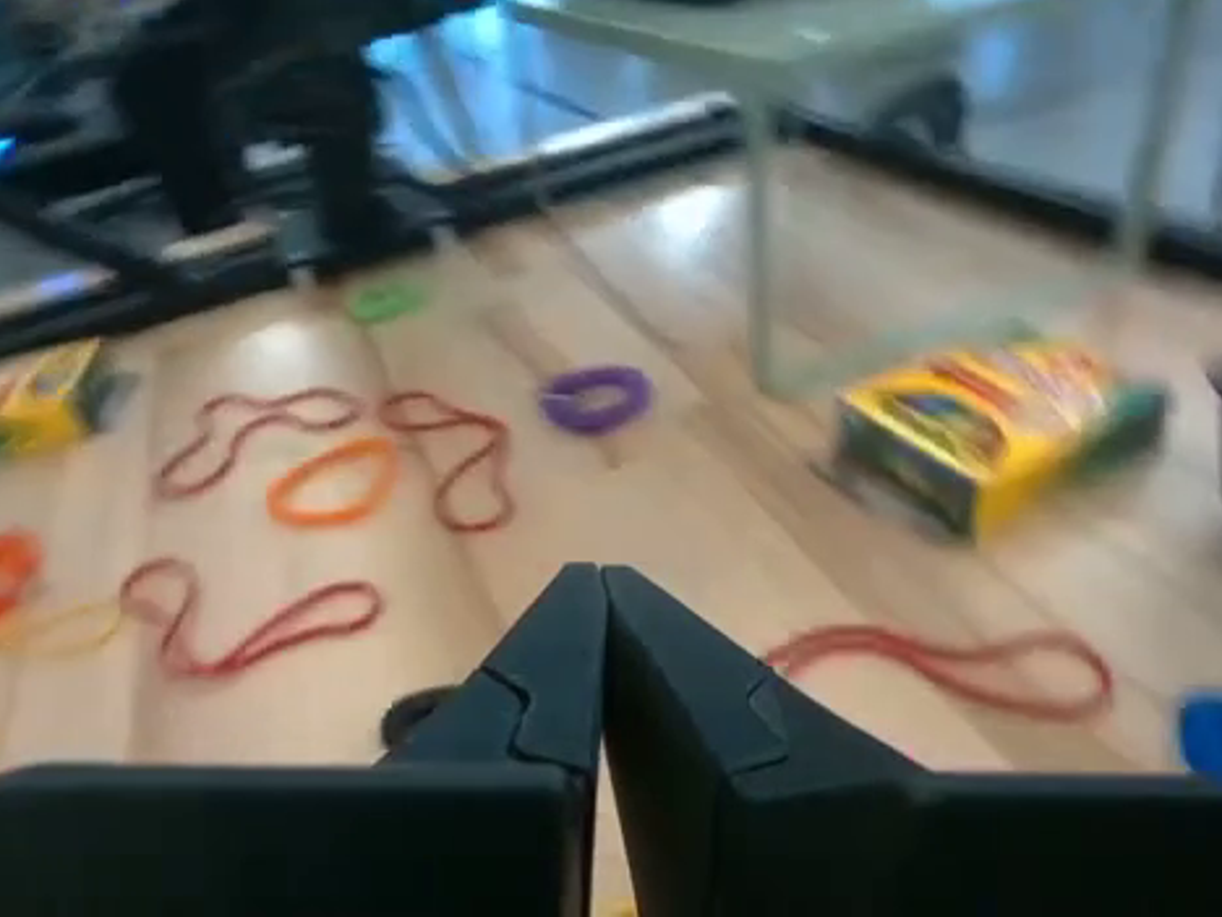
### Grasp planning: width of the yellow-and-green crayon box at (x=1011, y=416)? Tell me briefly.
I'd estimate 103mm.

